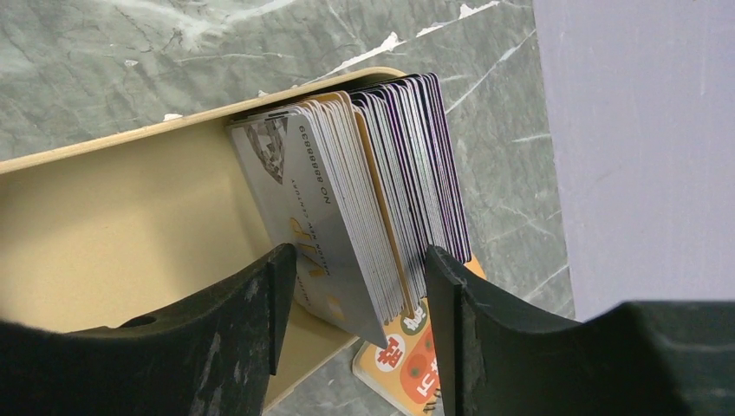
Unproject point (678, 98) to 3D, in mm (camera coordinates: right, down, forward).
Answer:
(220, -78, 269)

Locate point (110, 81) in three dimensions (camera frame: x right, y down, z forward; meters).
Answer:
(-0.090, -0.043, 0.127)

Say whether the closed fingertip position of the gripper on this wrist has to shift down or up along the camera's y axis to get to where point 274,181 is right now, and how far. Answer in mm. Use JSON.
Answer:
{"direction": "up", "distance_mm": 28}

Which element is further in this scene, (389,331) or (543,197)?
(543,197)

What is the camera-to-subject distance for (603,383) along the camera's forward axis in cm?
3.8

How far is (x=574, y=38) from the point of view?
0.974 ft

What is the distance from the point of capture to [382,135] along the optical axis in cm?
13.0

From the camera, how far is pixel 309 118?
0.114m

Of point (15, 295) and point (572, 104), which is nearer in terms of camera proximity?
point (15, 295)

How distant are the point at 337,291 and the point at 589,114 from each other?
28.5 cm

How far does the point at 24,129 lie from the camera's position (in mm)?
114

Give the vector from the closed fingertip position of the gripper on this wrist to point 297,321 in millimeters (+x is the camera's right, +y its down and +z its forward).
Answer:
(-28, 32, 16)

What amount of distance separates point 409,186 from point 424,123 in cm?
2.4

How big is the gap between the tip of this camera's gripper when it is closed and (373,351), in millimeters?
91

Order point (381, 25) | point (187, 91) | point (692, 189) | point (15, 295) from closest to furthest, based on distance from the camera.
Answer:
point (15, 295) → point (187, 91) → point (381, 25) → point (692, 189)

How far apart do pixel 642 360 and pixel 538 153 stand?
1.089ft

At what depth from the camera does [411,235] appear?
0.466 ft

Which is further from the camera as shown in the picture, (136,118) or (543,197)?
(543,197)

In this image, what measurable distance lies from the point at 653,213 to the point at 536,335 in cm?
35.3

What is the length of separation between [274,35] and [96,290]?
0.121m

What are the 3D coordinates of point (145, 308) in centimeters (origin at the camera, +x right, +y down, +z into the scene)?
(-8.4, 3.7, 13.7)

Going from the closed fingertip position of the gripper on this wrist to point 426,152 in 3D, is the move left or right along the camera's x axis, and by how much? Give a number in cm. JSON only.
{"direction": "right", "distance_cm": 2.5}

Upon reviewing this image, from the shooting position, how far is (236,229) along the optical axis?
156 mm

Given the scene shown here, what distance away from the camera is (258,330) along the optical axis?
0.099 meters

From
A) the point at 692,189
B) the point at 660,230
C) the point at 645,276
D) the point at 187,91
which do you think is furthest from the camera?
the point at 645,276

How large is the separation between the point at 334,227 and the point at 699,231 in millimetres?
328

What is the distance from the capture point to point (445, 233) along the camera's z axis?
152mm
